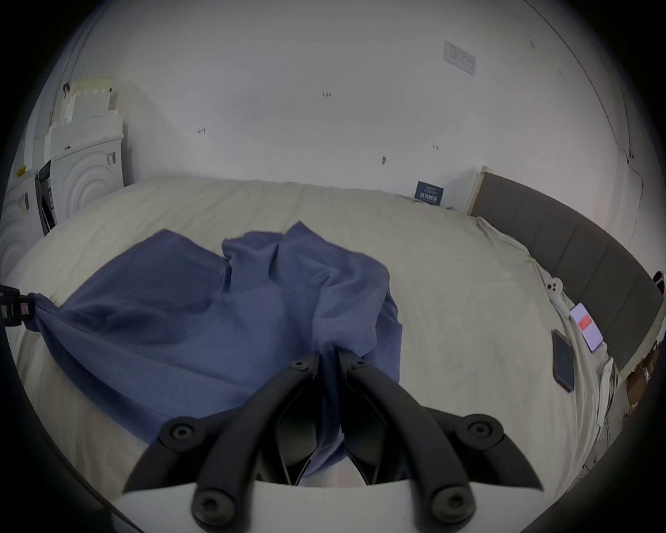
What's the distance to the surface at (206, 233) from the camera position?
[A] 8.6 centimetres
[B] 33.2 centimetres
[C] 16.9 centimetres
[B]
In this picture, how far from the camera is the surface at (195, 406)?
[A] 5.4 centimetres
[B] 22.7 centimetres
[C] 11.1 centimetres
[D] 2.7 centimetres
[C]
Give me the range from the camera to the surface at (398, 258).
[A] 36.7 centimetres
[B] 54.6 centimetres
[A]
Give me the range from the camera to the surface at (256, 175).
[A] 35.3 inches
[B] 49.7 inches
[A]
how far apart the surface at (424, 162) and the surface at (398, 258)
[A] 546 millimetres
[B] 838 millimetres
[B]
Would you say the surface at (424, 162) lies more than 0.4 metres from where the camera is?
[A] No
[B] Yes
[B]
